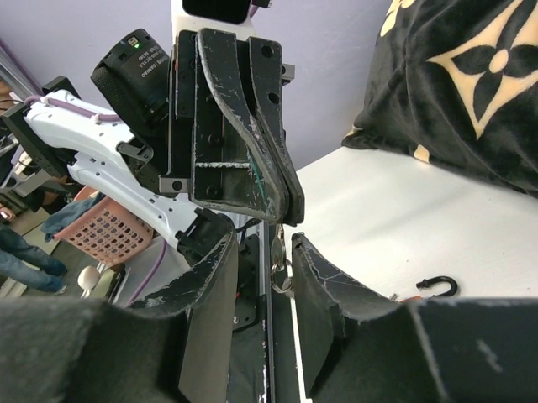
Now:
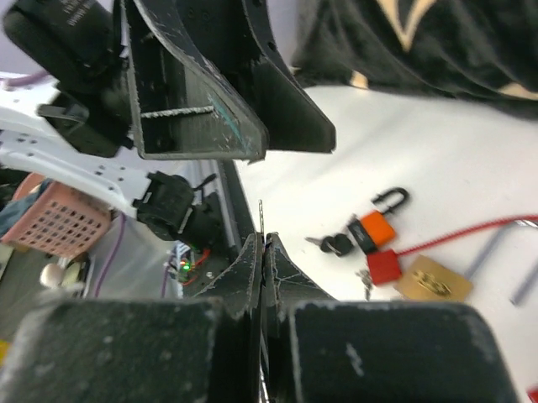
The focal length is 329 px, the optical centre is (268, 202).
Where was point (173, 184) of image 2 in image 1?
[218, 222]
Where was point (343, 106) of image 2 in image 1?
[401, 174]
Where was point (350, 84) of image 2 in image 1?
[412, 155]
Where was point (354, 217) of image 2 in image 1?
[394, 296]
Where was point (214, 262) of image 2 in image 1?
[240, 307]
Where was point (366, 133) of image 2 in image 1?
[420, 209]
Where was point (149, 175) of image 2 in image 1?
[196, 210]
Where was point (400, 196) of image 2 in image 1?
[448, 286]
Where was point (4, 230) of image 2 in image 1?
[58, 228]
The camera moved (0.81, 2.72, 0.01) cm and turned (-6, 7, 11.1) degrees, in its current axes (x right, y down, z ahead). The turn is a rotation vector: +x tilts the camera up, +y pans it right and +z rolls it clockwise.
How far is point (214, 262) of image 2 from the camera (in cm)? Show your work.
Match in image 1: (240, 307)
Lens distortion: small
Without the rotation = (240, 307) rotated by (6, -7, -11.1) degrees = (218, 279)
Shift in y = 279 - 262 = 17 px
Pixels from centre = 279 - 202 = 77 px
Depth = (focal length * move down - pixels from centre * move ahead) / shift = (329 * 2.72 - 77 * 0.01) / 17 = (894.88 - 0.77) / 17 = 894.11 / 17 = 52.6 cm
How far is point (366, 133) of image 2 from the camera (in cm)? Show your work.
Match in image 1: (420, 209)
Lens distortion: small
Without the rotation = (420, 209) rotated by (6, -7, -11.1) degrees = (370, 151)
Shift in y = 151 - 133 = 18 px
Pixels from centre = 151 - 202 = -51 px
Depth = (focal length * move down - pixels from centre * move ahead) / shift = (329 * 2.72 - (-51) * 0.01) / 18 = (894.88 - (-0.51)) / 18 = 895.39 / 18 = 49.7 cm
